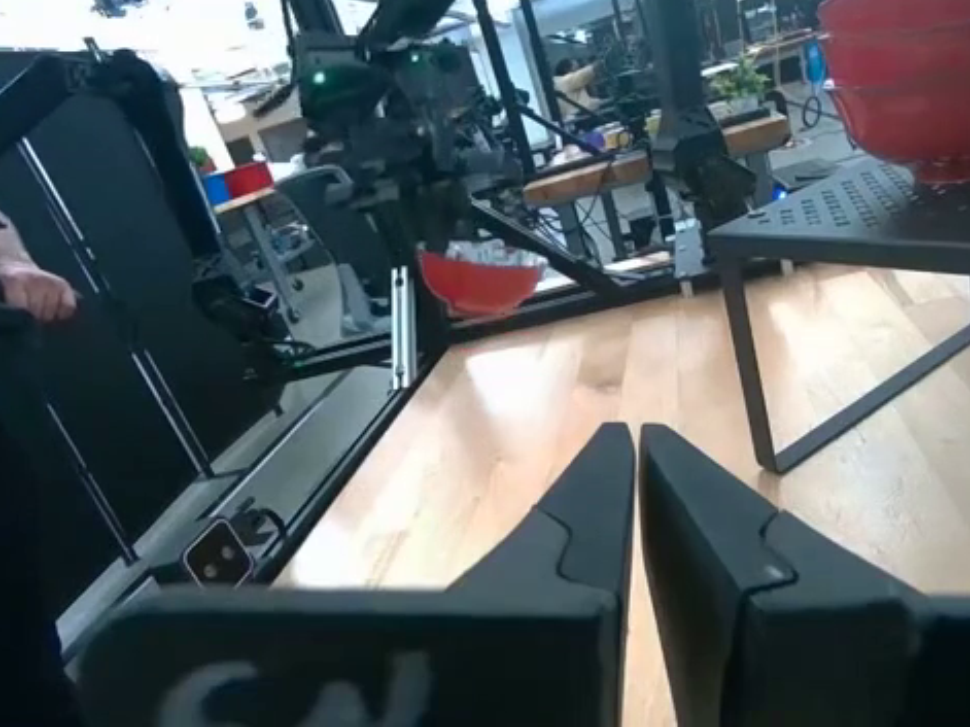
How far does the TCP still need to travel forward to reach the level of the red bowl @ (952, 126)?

~22.7 cm

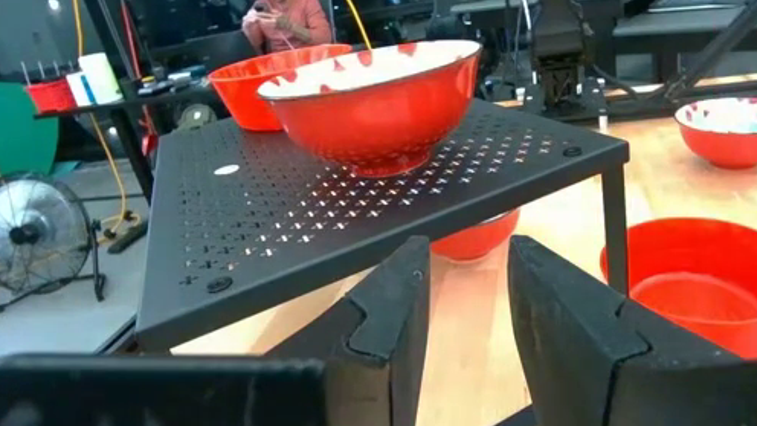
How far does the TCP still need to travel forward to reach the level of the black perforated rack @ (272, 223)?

~11.3 cm

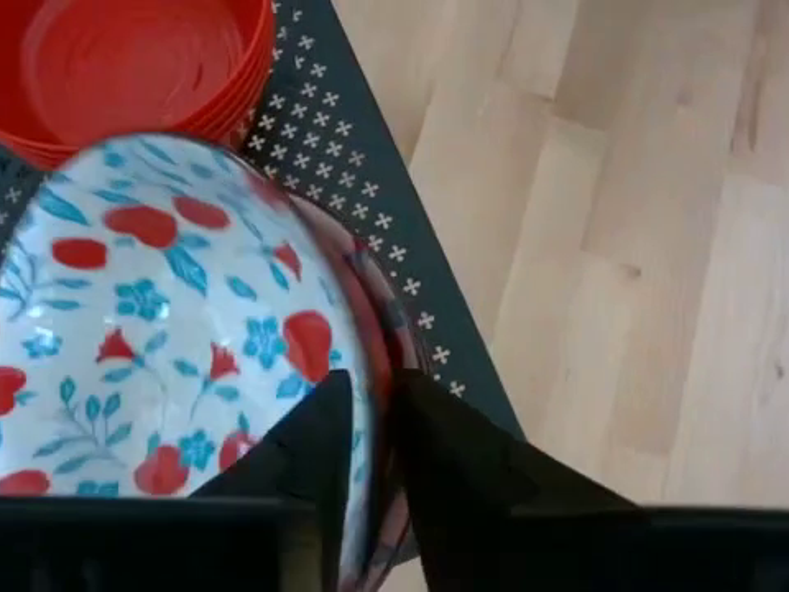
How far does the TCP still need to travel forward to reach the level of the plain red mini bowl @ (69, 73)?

~15.4 cm

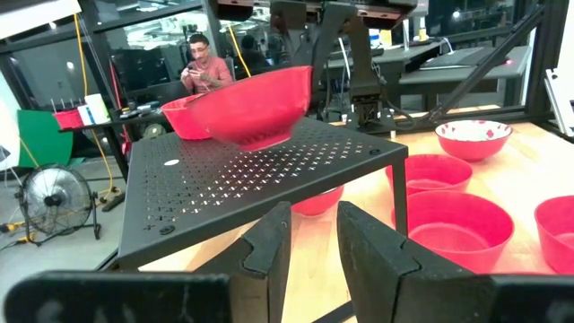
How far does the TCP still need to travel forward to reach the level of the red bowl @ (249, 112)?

~12.8 cm

